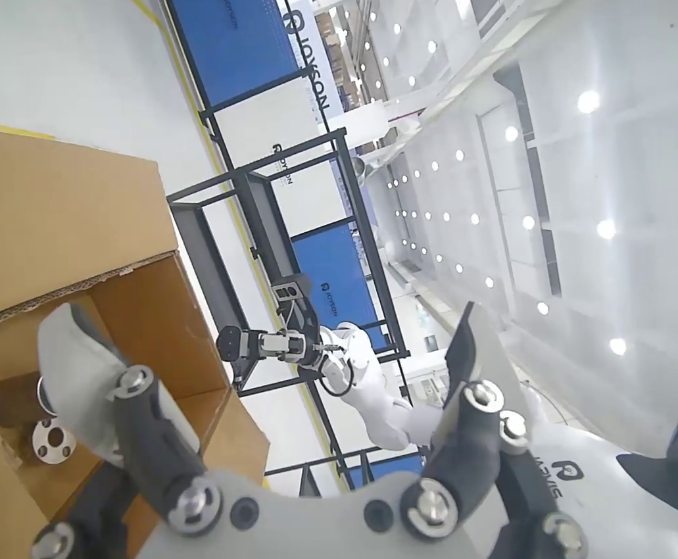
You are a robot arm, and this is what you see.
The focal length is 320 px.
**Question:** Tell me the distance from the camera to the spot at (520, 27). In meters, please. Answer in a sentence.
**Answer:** Along the camera's viewing axis, the spot at (520, 27) is 4.09 m out.

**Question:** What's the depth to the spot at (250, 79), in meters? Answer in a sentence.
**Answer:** From where the picture was taken, the spot at (250, 79) is about 2.90 m away.

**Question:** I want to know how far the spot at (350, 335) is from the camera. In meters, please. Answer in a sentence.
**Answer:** Seen from the camera, the spot at (350, 335) lies at a depth of 0.58 m.

